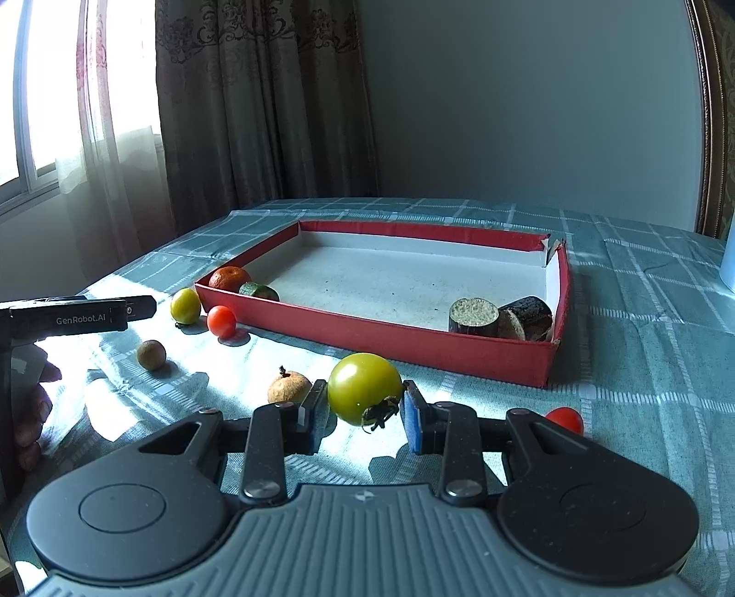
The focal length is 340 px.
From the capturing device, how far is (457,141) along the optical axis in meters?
1.10

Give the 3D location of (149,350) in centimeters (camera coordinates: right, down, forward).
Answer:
(-17.4, 3.6, 24.1)

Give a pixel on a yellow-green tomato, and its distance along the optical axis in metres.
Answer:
(185,306), 0.299 metres

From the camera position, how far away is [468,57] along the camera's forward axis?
0.90 meters

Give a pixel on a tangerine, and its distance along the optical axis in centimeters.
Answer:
(228, 279), 31.0 centimeters

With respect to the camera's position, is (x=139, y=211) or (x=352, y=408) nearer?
(x=352, y=408)

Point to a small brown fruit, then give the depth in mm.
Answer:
(150, 355), 241 mm

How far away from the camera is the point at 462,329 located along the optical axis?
20.8 centimetres

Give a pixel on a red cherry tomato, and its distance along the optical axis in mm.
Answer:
(222,320), 277 mm

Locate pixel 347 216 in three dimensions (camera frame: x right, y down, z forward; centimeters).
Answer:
(-2.5, -15.1, 56.5)

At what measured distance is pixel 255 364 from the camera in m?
0.25

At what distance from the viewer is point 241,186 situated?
0.96 m

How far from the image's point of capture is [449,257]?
372 mm

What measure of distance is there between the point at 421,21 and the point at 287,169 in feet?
2.48

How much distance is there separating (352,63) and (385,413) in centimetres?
143.2

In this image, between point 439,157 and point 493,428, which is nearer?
point 493,428

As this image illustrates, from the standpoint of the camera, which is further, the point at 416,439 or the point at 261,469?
the point at 416,439

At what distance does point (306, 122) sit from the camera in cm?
103.1

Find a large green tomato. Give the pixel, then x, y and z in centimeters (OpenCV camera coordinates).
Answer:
[365, 388], at (0.1, 3.1, 12.7)

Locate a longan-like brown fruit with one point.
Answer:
(290,388)

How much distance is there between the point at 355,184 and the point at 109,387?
126.4 cm

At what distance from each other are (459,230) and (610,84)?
0.88 metres

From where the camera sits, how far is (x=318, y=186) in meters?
1.19
